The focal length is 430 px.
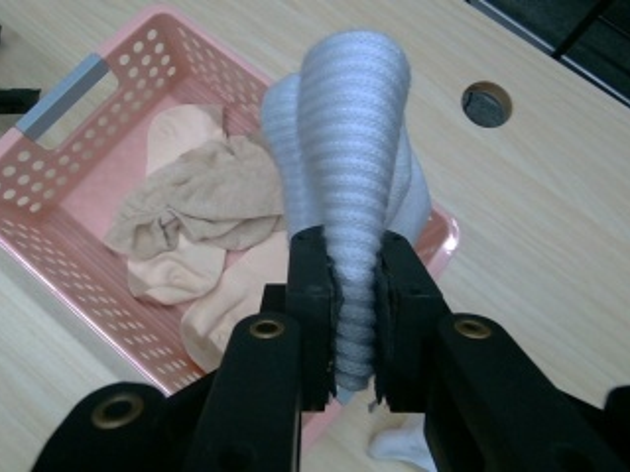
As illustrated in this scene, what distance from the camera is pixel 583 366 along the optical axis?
0.360 metres

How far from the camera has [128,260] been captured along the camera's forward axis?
35.6cm

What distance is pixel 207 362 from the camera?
32.7 centimetres

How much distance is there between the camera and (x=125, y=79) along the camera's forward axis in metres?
0.343

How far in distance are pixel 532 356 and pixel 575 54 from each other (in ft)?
3.531

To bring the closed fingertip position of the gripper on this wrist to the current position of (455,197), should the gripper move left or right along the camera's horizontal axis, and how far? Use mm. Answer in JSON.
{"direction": "right", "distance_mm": 120}

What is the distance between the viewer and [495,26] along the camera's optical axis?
42.8 cm

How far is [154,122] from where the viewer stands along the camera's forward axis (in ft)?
1.261

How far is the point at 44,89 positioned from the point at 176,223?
0.199 meters

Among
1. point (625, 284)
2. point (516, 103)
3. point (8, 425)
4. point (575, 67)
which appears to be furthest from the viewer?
point (575, 67)

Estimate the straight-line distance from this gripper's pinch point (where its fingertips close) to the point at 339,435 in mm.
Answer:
276

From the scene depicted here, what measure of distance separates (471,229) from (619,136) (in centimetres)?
17.6

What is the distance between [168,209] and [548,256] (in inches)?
13.00

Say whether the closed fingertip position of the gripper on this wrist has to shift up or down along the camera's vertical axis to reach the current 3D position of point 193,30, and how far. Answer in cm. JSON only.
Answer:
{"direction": "up", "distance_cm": 16.4}

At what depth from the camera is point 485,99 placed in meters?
0.425

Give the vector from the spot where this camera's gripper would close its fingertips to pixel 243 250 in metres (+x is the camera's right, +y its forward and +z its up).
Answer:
(-0.069, 0.254, -0.006)

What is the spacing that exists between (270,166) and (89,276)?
0.568ft

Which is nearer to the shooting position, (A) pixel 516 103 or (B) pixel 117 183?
(B) pixel 117 183

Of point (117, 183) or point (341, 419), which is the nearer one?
point (341, 419)

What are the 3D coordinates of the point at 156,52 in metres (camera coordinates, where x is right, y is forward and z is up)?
(-0.131, 0.351, 0.153)

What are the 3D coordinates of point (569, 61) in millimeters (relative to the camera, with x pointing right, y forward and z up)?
(662, 1113, 453)

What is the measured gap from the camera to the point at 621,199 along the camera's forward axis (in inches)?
15.53

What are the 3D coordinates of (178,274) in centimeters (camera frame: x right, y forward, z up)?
(-11.4, 35.5, -3.2)

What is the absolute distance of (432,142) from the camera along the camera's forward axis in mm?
400

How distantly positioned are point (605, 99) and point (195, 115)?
39.1 cm

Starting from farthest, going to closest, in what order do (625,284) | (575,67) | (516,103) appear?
(575,67)
(516,103)
(625,284)

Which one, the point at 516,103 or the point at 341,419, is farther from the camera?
the point at 516,103
